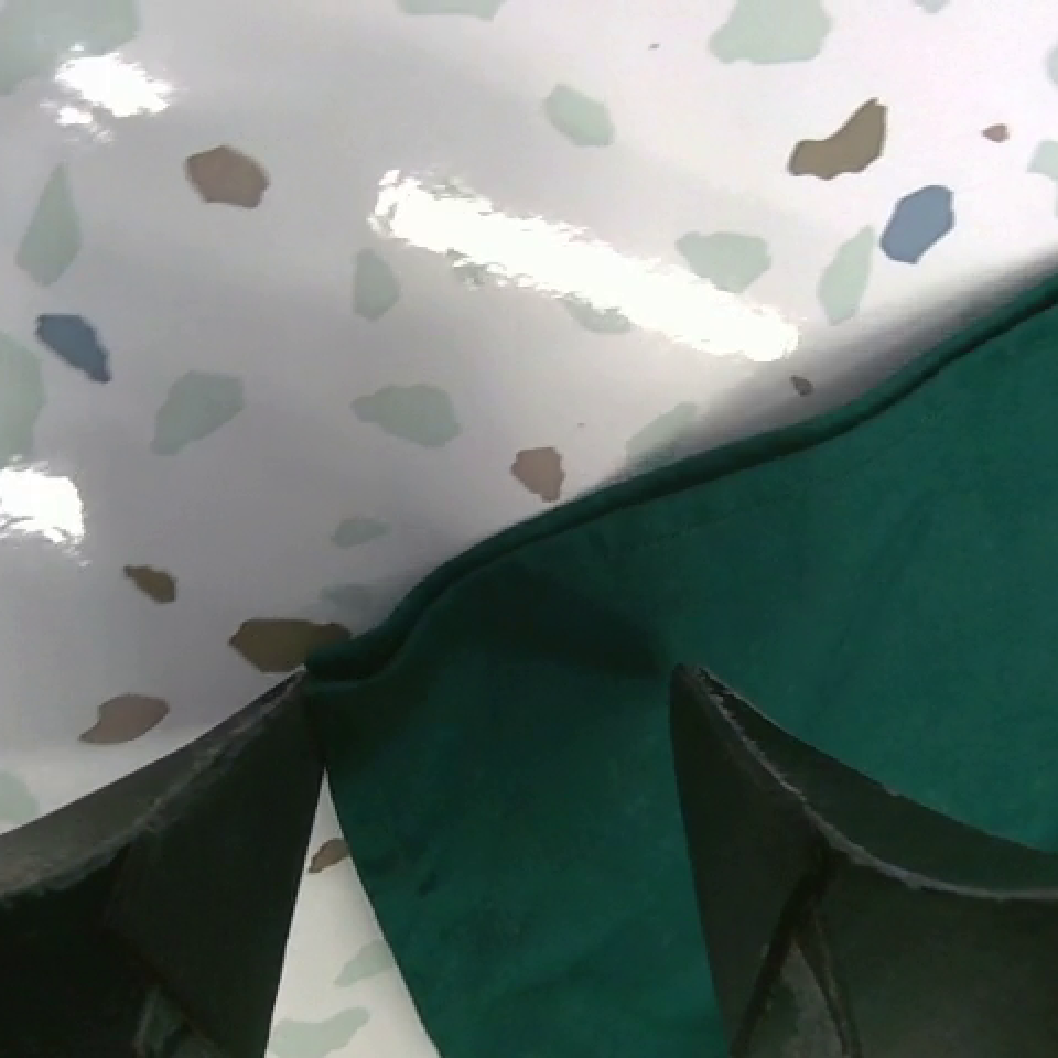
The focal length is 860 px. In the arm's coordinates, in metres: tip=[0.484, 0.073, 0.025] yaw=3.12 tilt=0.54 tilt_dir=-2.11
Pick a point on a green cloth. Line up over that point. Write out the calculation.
Green cloth: at (966, 578)
Going straight down, the gripper lands at: (488, 654)
Error right in the picture ≈ 0.109 m
Error up in the picture ≈ 0.000 m
Picture right, in the arm's axes = (cos(yaw), sin(yaw)) = (cos(3.12), sin(3.12)) = (-1.000, 0.022)
Picture up, in the arm's axes = (-sin(yaw), cos(yaw)) = (-0.022, -1.000)
Move = error right · picture right + error up · picture up = 0.109 · (-1.000, 0.022) + 0.000 · (-0.022, -1.000) = (-0.109, 0.002) m
Target = tip + move = (0.484, 0.073) + (-0.109, 0.002) = (0.375, 0.075) m
Length of the move = √((-0.109)² + 0.002²) = 0.109 m
Lined up already (within 0.02 m)? 0.109 ≥ 0.02, so no
